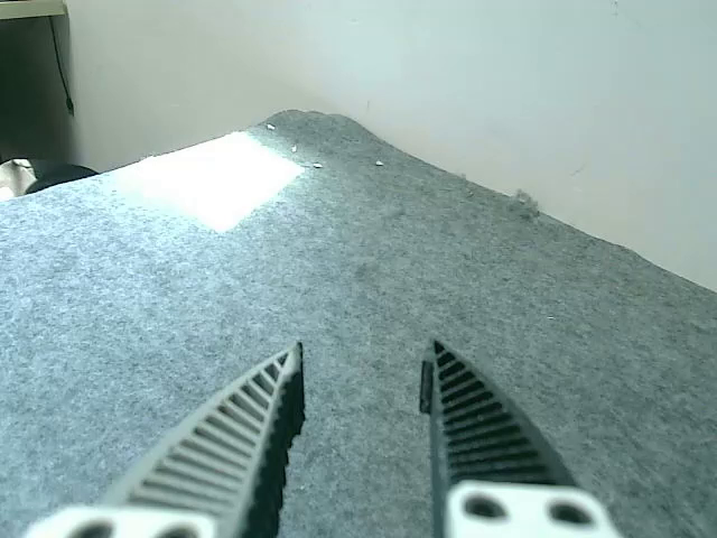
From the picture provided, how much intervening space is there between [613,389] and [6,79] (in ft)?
4.52

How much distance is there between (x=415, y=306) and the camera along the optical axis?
36.0 centimetres

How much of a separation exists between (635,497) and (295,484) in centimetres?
17.6

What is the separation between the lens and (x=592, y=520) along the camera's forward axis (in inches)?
2.92

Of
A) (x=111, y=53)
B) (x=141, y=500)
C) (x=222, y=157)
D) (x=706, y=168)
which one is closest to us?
(x=141, y=500)

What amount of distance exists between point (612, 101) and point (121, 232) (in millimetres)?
405

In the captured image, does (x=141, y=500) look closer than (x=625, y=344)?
Yes

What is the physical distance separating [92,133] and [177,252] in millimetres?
837

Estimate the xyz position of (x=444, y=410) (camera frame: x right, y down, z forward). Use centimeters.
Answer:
(1.9, 3.0, 10.7)

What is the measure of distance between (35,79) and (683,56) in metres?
1.22

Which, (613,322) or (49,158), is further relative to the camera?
(49,158)

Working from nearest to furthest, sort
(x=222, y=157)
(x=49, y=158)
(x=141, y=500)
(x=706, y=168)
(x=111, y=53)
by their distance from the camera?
(x=141, y=500) < (x=706, y=168) < (x=222, y=157) < (x=111, y=53) < (x=49, y=158)

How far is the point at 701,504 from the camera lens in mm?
263

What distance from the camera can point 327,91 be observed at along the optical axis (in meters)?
0.60

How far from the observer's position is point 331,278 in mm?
374

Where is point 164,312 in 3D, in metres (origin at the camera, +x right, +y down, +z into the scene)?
(-0.124, 0.027, 0.326)

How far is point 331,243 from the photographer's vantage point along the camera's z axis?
1.341 ft

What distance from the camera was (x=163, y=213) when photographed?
0.41 meters

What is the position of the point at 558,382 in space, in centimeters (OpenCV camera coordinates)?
(12.7, 7.0, 31.9)

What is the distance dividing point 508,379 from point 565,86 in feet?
0.87

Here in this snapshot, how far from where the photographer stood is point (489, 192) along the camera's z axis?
51.1 cm

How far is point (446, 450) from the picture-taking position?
0.10 meters

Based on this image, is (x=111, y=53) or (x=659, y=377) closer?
(x=659, y=377)
